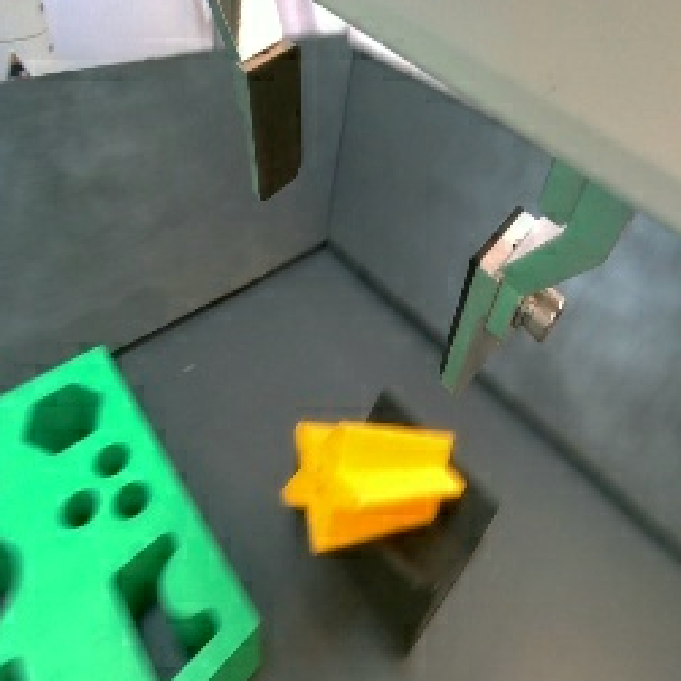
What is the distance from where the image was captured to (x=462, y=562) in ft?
1.074

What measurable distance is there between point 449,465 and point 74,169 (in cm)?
40.2

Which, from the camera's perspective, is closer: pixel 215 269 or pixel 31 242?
pixel 31 242

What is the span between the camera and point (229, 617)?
243mm

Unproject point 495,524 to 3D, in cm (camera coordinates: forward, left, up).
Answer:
(35.8, -13.0, -11.7)

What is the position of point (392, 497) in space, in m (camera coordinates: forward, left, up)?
(0.239, -0.029, -0.066)

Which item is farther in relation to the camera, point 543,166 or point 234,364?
point 543,166

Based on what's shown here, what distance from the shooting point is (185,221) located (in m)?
0.461

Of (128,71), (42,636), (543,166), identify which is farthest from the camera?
(543,166)

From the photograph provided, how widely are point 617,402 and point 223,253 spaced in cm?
41.7

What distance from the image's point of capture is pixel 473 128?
50.7 cm

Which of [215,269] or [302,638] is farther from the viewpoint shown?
[215,269]

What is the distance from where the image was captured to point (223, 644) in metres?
0.234

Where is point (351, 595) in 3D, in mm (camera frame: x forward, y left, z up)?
(310, -8, -140)

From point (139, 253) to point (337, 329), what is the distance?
0.713 feet

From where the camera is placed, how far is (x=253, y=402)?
1.326 feet

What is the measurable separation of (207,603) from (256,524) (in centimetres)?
8.8

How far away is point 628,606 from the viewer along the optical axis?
33.0cm

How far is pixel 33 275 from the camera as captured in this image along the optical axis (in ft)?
1.234

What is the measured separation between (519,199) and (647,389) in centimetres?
18.9

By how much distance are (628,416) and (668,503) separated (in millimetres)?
61

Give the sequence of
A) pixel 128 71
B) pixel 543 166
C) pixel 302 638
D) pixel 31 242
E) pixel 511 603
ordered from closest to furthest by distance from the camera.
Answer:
pixel 302 638 < pixel 511 603 < pixel 31 242 < pixel 128 71 < pixel 543 166

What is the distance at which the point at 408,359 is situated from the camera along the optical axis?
1.532ft
